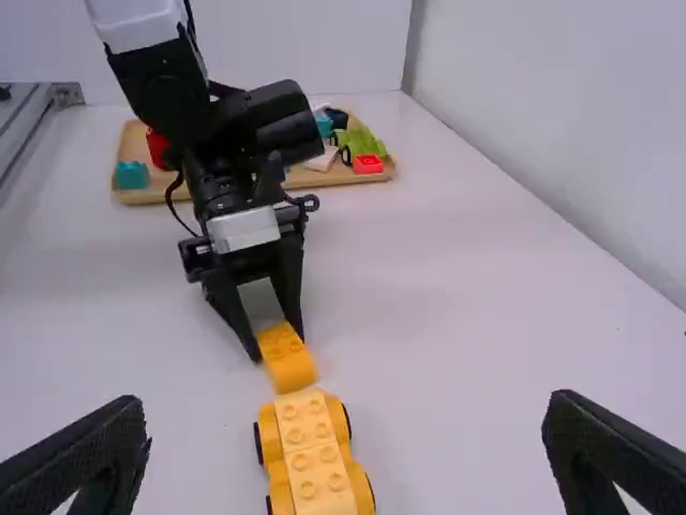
Find the real distance, not the image one, between point (189, 115) and point (357, 35).
A. 633 mm
B. 1234 mm
C. 325 mm
D. 2405 mm
Answer: A
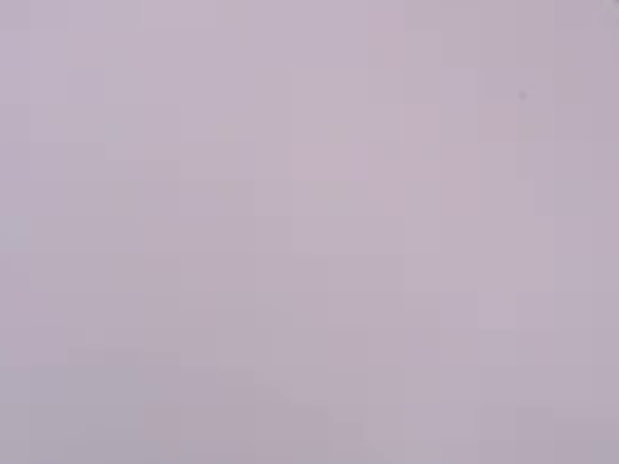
Find the real distance, not the image one, between point (547, 108) and point (290, 280).
A. 141 mm
B. 70 mm
C. 285 mm
Answer: A
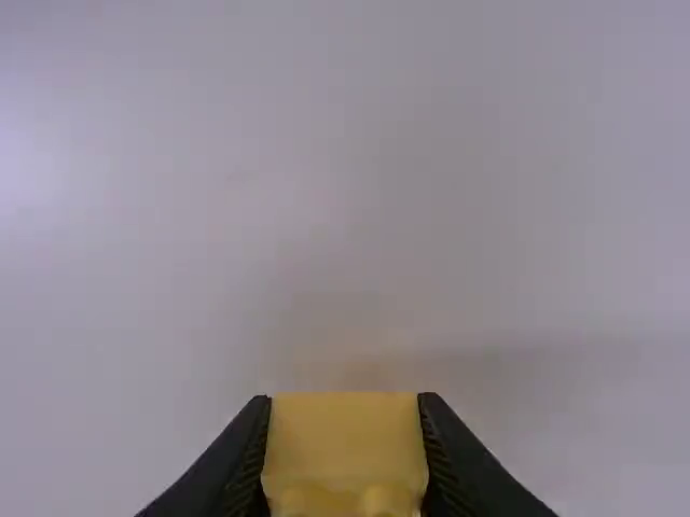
Find the real distance, not the image one, between point (136, 135) and point (209, 320).
A. 28 mm
B. 15 mm
C. 51 mm
Answer: C
